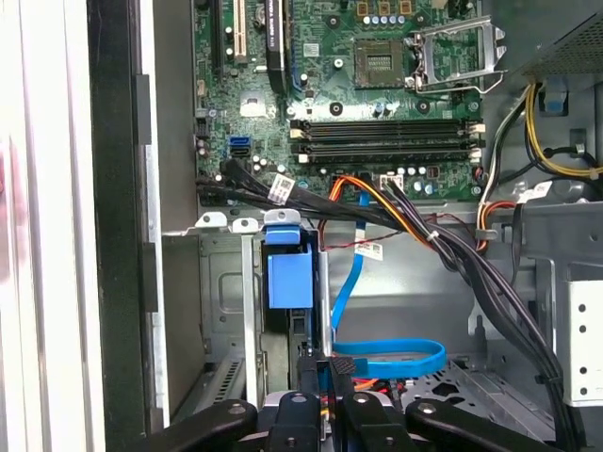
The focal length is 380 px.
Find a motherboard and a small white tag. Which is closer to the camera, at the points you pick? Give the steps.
Motherboard: at (308, 96), depth ≈ 32.0 cm
Small white tag: at (281, 187), depth ≈ 25.0 cm
Compare the depths: 25.0 < 32.0
Answer: small white tag
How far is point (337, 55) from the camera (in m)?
0.320
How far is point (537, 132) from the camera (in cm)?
33.1
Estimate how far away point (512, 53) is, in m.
0.285
